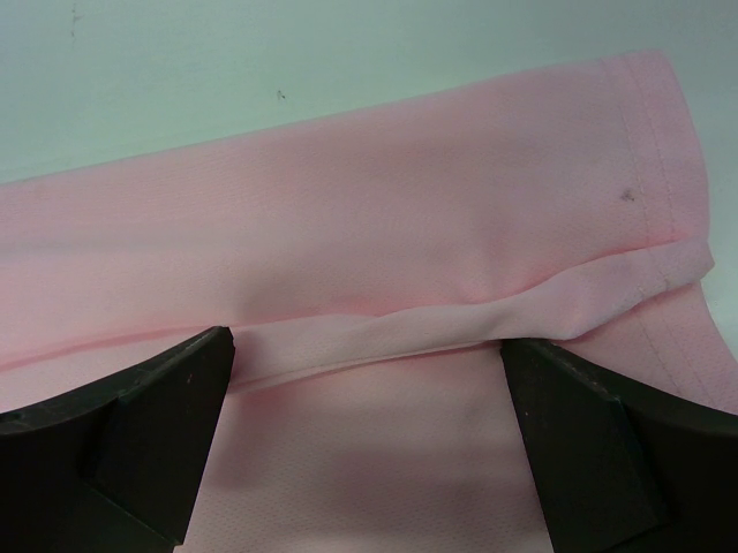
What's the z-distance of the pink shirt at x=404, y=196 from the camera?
~0.155 m
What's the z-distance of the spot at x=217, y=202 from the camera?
~0.163 m
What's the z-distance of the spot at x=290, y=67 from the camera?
~0.174 m
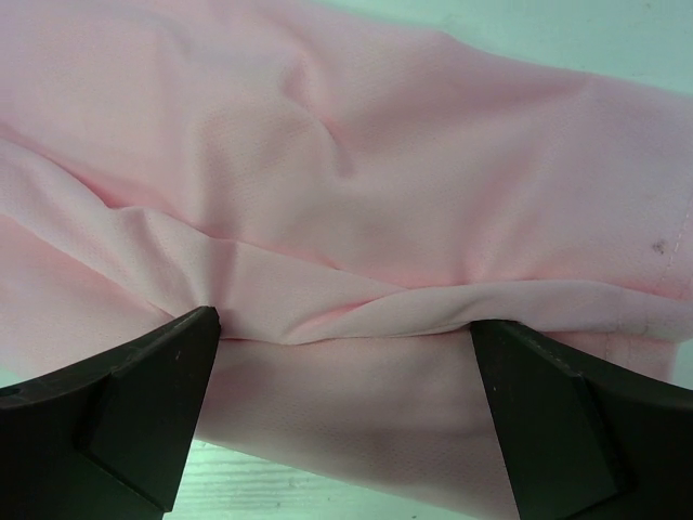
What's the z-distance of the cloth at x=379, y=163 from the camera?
~0.154 m
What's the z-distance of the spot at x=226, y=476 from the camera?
~0.156 m
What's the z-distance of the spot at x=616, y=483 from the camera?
~0.070 m
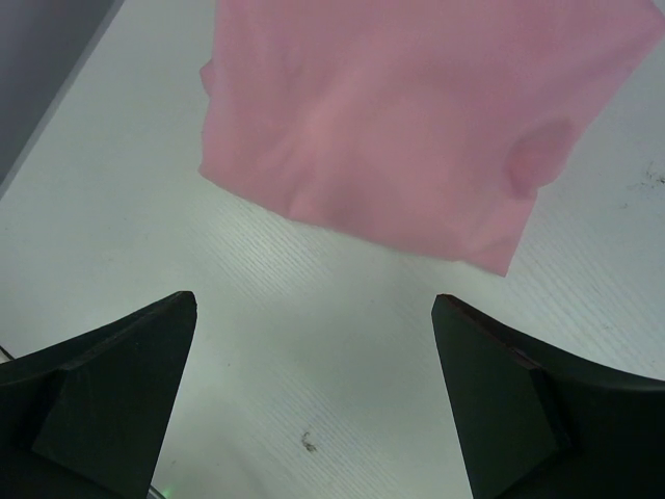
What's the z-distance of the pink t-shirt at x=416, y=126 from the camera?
~0.225 m
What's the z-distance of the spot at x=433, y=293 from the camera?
~0.249 m
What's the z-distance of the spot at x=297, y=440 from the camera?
~0.294 m
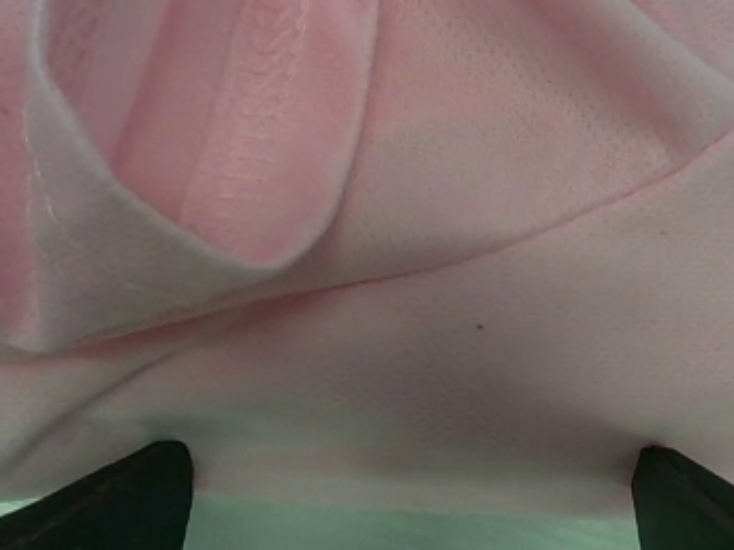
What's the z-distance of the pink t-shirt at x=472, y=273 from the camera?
~0.150 m
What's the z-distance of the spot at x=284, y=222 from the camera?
~0.141 m
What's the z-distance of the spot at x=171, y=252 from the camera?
~0.132 m
